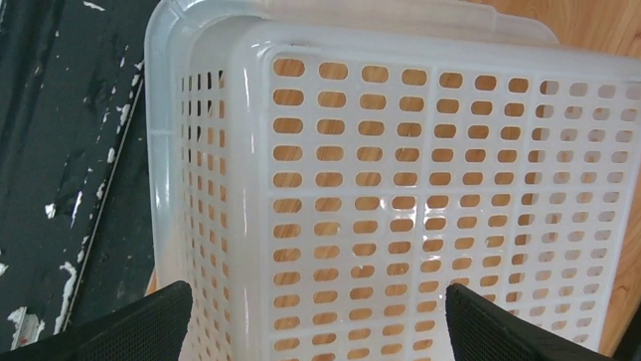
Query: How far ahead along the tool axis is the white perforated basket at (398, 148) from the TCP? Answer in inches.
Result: 2.0 in
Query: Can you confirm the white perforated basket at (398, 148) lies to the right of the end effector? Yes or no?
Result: yes
